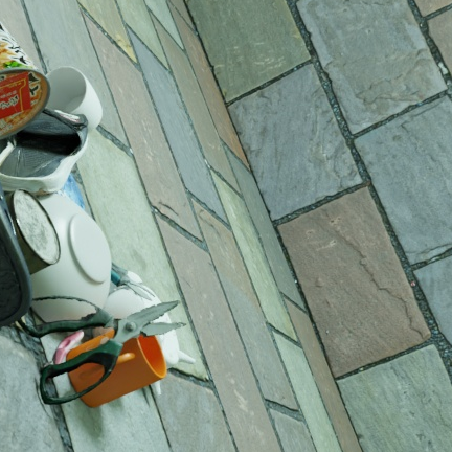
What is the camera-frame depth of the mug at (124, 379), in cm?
113.7
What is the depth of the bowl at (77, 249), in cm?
116.3
